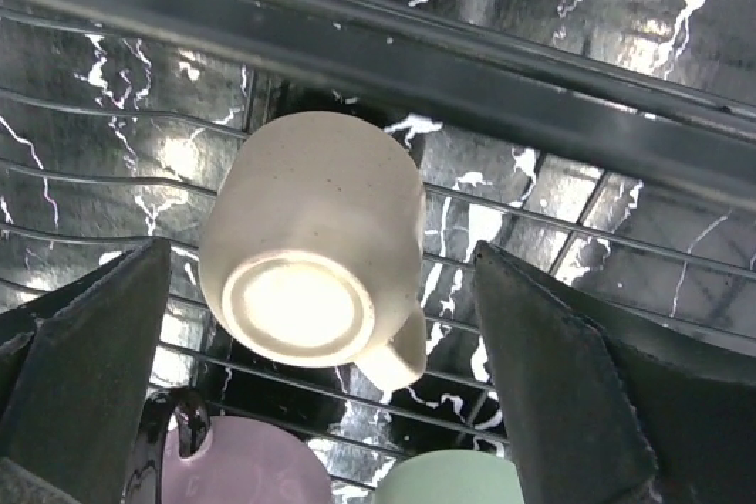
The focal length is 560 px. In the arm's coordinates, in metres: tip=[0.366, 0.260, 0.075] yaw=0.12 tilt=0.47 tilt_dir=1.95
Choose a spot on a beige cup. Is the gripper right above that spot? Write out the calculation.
Beige cup: pixel (310, 253)
Where the gripper would land: (317, 257)
Offset right in the picture: about 0.001 m
Offset up in the picture: about 0.010 m
Picture right, in the arm's axes = (cos(yaw), sin(yaw)) = (cos(0.12), sin(0.12)) = (0.993, 0.120)
Picture up, in the arm's axes = (-sin(yaw), cos(yaw)) = (-0.120, 0.993)
Move = offset right * picture right + offset up * picture up = 0.001 * (0.993, 0.120) + 0.010 * (-0.120, 0.993) = (0.000, 0.010) m
Goal = tip + move = (0.366, 0.260) + (0.000, 0.010) = (0.366, 0.270) m
Length of the move = sqrt(0.000^2 + 0.010^2) = 0.010 m
Lined up (within 0.02 m)? 0.010 < 0.02, so yes
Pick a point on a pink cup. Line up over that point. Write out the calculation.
Pink cup: pixel (225, 466)
Where the gripper would land: (317, 257)
Offset right in the picture: about -0.044 m
Offset up in the picture: about -0.125 m
Picture right, in the arm's axes = (cos(yaw), sin(yaw)) = (cos(0.12), sin(0.12)) = (0.993, 0.120)
Picture up, in the arm's axes = (-sin(yaw), cos(yaw)) = (-0.120, 0.993)
Move = offset right * picture right + offset up * picture up = -0.044 * (0.993, 0.120) + (-0.125) * (-0.120, 0.993) = (-0.029, -0.129) m
Goal = tip + move = (0.366, 0.260) + (-0.029, -0.129) = (0.337, 0.131) m
Length of the move = sqrt((-0.029)^2 + (-0.129)^2) = 0.132 m
Lined up before moving (within 0.02 m)? 0.132 >= 0.02, so no
